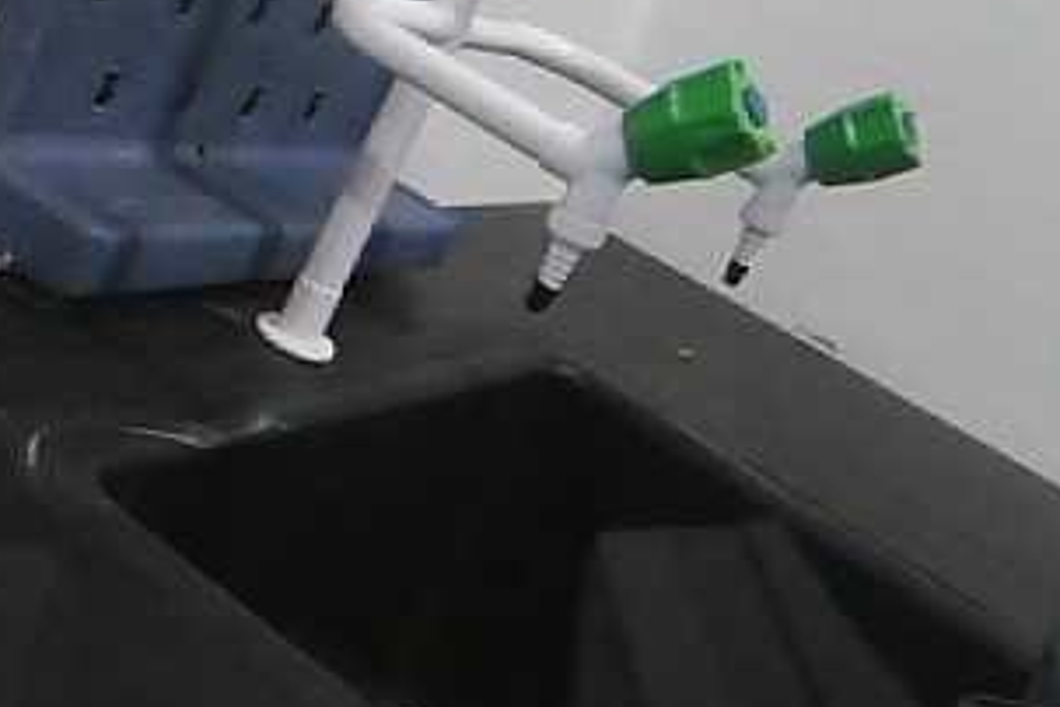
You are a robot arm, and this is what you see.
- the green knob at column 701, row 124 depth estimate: 654 millimeters
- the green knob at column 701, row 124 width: 53 millimeters
